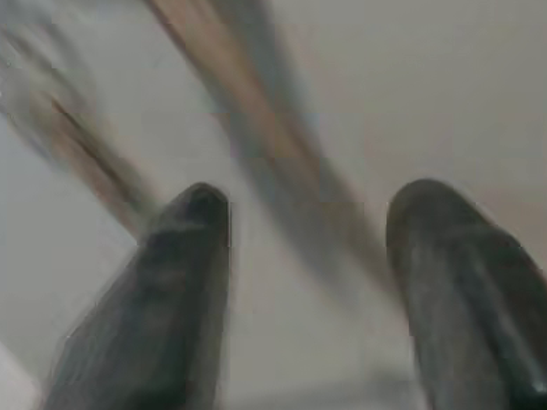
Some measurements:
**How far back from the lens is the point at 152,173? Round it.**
17 centimeters

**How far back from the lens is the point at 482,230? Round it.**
8 centimeters

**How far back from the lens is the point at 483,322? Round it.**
6 centimeters

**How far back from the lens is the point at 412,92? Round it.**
11 centimeters

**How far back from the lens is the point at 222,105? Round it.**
13 centimeters

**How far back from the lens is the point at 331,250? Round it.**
14 centimeters

